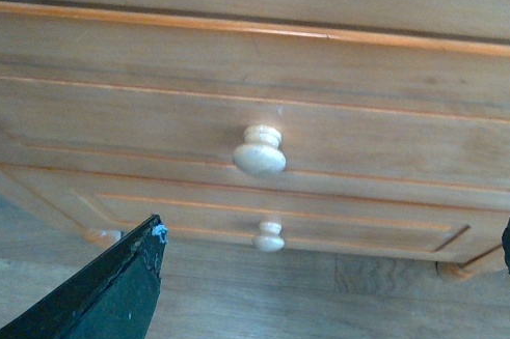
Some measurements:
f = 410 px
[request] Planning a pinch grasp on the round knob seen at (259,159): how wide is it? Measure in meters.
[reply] 0.020 m
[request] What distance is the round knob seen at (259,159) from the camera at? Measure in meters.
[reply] 0.187 m
